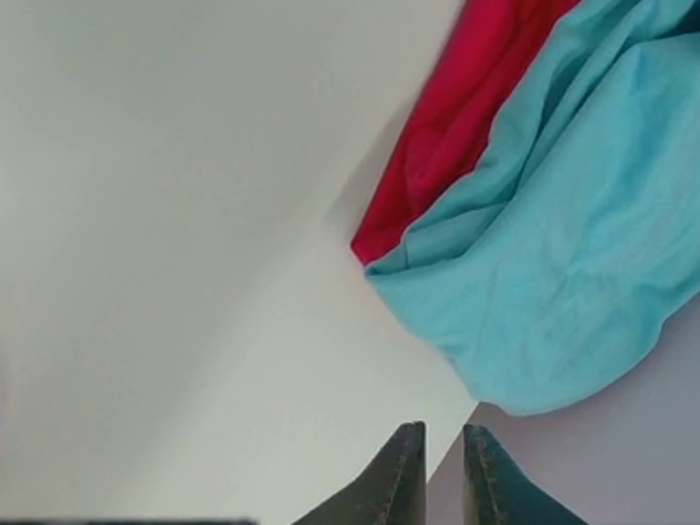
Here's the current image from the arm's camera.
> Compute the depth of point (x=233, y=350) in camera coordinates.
30.4 cm
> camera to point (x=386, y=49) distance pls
29.6 cm
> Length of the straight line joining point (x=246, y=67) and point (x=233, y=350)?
11.1 cm
